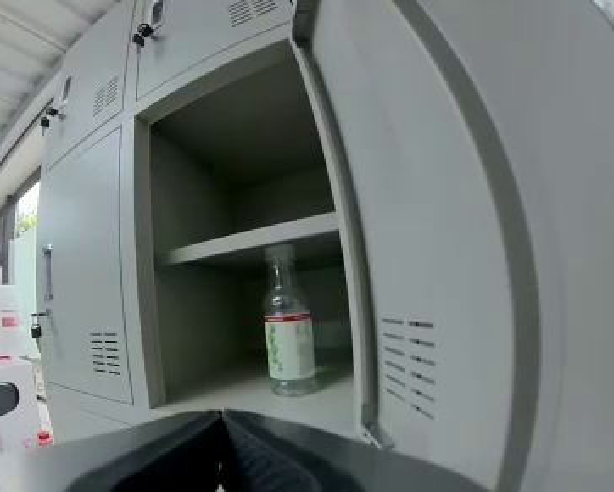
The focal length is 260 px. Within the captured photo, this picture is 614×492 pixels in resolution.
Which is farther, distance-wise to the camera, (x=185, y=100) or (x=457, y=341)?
(x=185, y=100)

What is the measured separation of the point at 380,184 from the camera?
18.6 cm

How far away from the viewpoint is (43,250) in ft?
1.035

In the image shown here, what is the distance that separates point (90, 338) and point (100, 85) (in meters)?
0.466

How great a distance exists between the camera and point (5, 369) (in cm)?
63.6

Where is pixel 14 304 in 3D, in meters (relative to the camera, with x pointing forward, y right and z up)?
(0.818, -1.644, -0.280)

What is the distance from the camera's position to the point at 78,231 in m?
0.298

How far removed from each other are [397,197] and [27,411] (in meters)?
1.854

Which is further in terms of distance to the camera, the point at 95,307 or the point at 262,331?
the point at 262,331

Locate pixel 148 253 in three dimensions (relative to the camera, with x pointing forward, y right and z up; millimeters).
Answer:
(283, -198, -5)

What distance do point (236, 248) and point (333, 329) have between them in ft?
1.244

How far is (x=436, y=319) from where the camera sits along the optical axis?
131 millimetres

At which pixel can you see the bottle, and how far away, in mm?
(290, 328), 306 mm

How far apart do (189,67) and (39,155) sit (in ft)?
8.005

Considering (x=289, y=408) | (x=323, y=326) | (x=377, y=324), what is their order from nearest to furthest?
(x=377, y=324) → (x=289, y=408) → (x=323, y=326)

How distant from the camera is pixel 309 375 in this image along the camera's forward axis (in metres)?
0.304

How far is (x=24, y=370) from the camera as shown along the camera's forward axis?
73.4 centimetres

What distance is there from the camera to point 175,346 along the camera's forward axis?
32.3 centimetres
